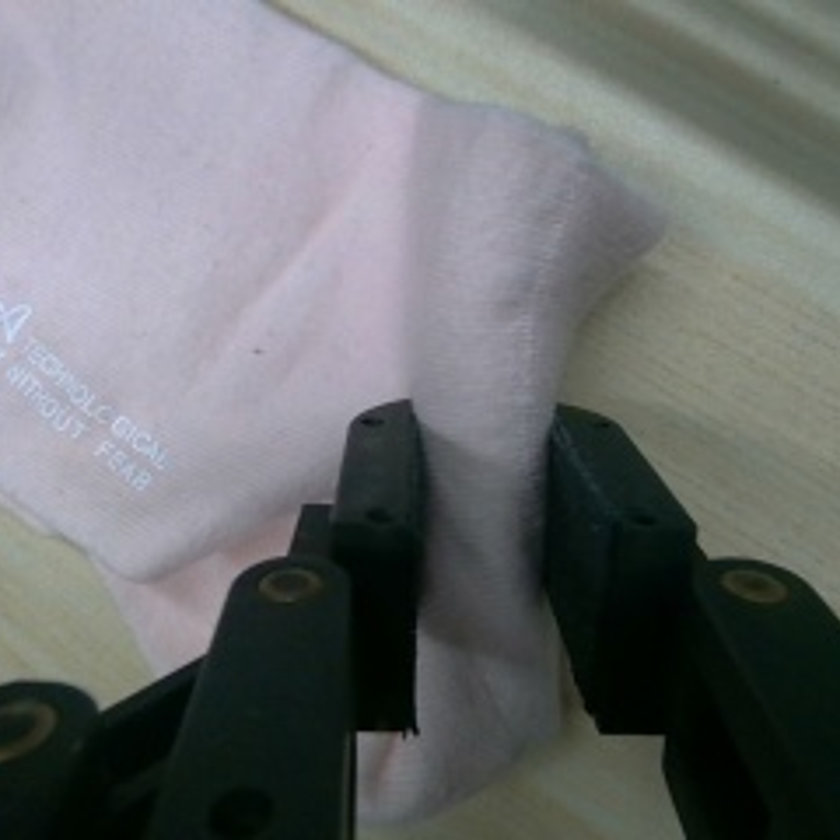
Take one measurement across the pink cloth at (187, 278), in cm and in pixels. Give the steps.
True span ≈ 9.1 cm
Edge pixels: (25, 511), (345, 52)
Span in the image = √((345 − 25)² + (511 − 52)²) = 560 px
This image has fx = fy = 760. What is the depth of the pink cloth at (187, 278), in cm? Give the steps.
Depth = focal length × true span ÷ span in the image = 760 × 9.1 ÷ 560 = 12.3 cm
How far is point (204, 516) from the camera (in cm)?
11.6
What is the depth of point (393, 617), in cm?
7.3
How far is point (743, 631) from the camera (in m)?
0.062
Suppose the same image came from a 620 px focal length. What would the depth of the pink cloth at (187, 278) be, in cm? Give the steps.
Depth = focal length × true span ÷ span in the image = 620 × 9.1 ÷ 560 = 10.1 cm
